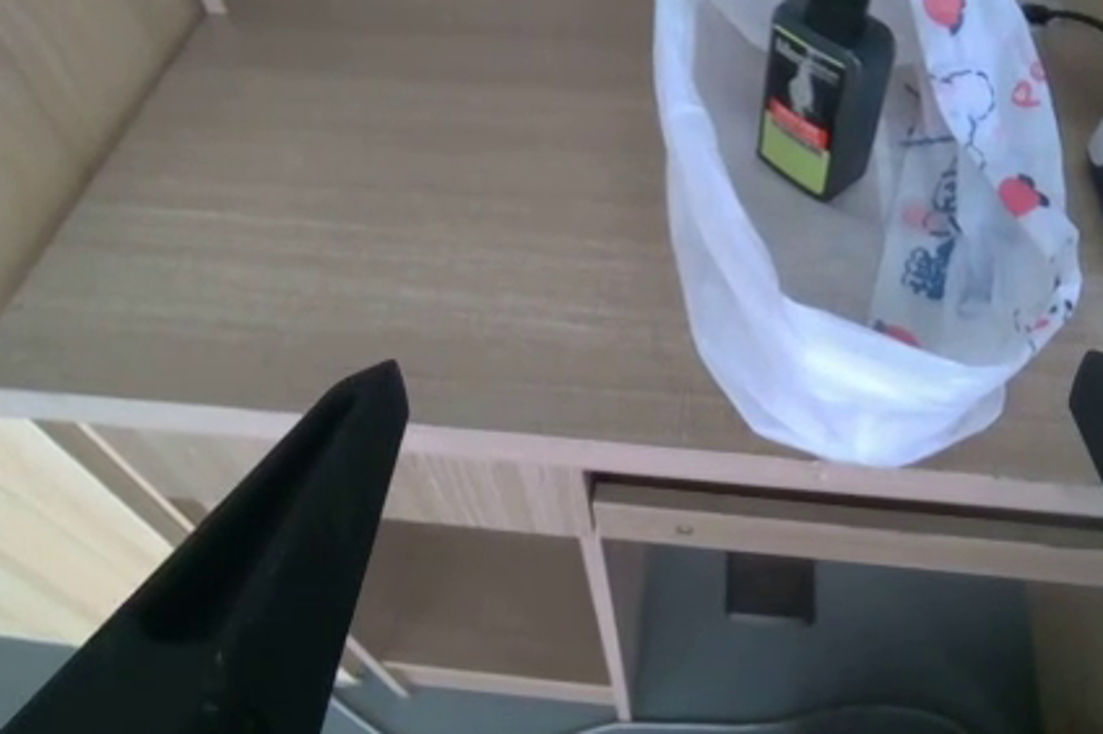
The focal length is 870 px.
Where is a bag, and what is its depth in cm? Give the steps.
Location: (877, 300)
Edges: (671, 213), (1062, 177)
Size in the image = √((1062 − 671)² + (213 − 177)²) = 393 px
Actual size ≈ 21.4 cm
Depth = focal length × actual size / size in the image = 870 × 21.4 / 393 = 47.4 cm
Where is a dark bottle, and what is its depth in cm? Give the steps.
Location: (831, 42)
Edges: (768, 61), (889, 76)
Size in the image = √((889 − 768)² + (76 − 61)²) = 122 px
Actual size ≈ 6.6 cm
Depth = focal length × actual size / size in the image = 870 × 6.6 / 122 = 47.1 cm
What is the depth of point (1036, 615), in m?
1.109
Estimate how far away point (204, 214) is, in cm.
50.9
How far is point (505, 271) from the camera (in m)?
0.486
